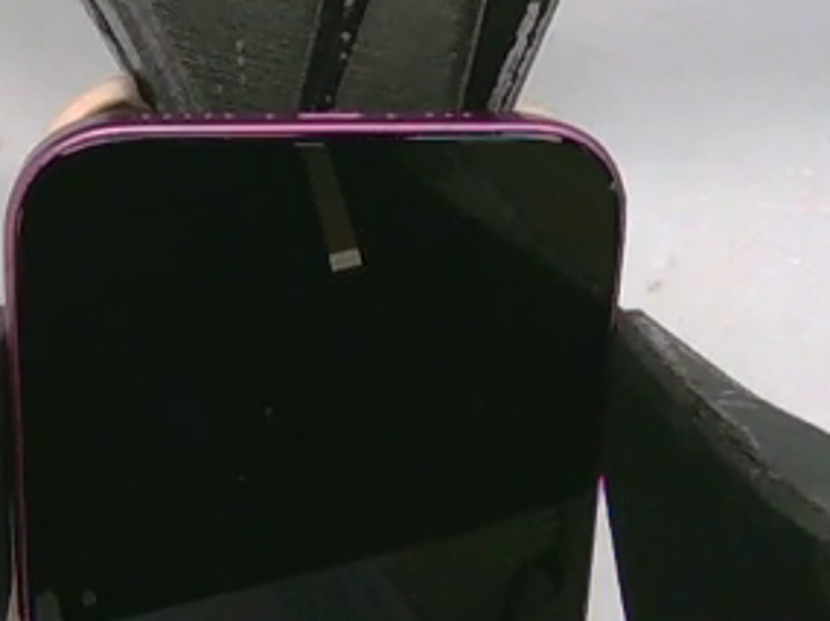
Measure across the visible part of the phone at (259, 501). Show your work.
Actual size ≈ 7.0 cm
Opposite edges: (18, 501), (595, 501)
Size in the image = 595 - 18 = 577 px
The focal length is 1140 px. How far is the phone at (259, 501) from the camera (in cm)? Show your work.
Distance = focal length · actual size / size in the image = 1140 · 7.0 / 577 = 13.8 cm
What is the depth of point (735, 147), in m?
0.280
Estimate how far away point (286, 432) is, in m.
0.134
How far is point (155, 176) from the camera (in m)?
0.125
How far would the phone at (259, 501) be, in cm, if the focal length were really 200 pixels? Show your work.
Distance = focal length · actual size / size in the image = 200 · 7.0 / 577 = 2.4 cm
